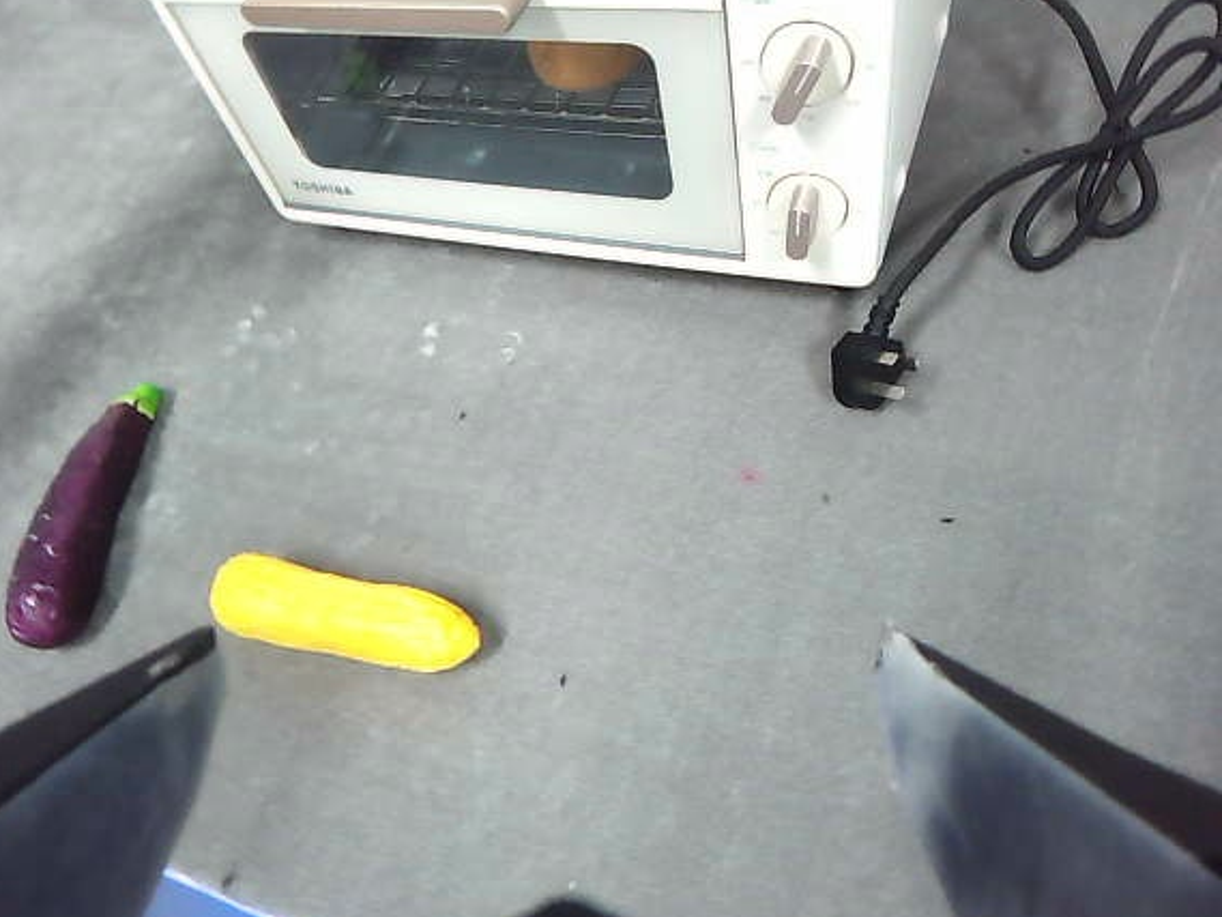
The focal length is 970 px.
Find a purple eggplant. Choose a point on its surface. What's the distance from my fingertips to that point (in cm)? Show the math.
Where the fingertips would meet: pixel (551, 652), depth ≈ 13.4 cm
Purple eggplant: pixel (65, 552), depth ≈ 48.1 cm
Ahead = object depth - fingertip depth = 48.1 - 13.4 = 34.7 cm
Right of the fingertips ≈ -24.0 cm
Down from the fingertips ≈ 1.8 cm
Distance = √(ahead² + right² + down²) = √(34.7² + (-24.0)² + 1.8²) = 42.2 cm
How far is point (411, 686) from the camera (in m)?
0.439
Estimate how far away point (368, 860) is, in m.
0.402
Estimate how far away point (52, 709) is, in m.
0.102
